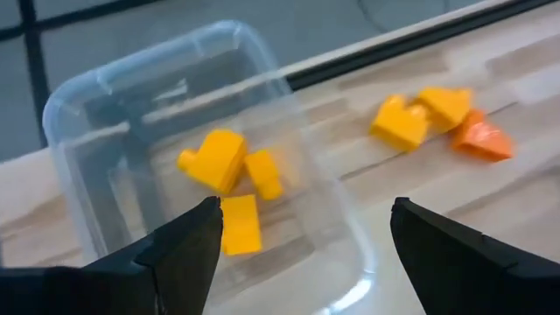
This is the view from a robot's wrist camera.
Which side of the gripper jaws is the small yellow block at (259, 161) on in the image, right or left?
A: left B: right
A: left
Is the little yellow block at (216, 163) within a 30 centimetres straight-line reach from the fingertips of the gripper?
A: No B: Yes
B: Yes
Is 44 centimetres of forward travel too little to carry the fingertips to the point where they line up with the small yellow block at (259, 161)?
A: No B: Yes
A: No
